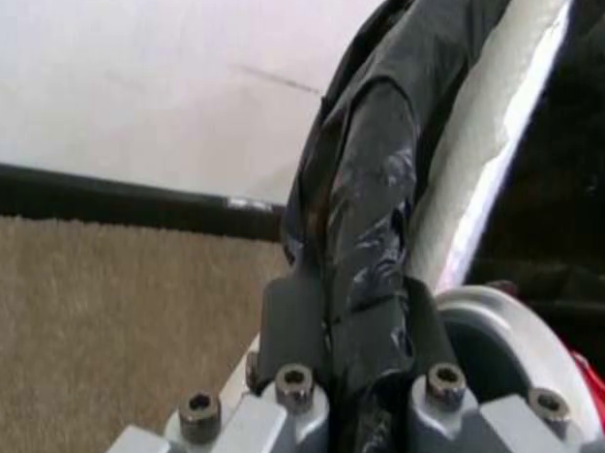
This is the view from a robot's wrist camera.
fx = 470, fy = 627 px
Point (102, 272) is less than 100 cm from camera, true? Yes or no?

Yes

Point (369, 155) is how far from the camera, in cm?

10.4 cm

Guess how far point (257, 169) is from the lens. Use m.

0.517 m

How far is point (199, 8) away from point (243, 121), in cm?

11.0 cm

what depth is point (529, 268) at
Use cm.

19.9 cm

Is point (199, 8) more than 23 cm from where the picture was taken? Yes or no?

Yes

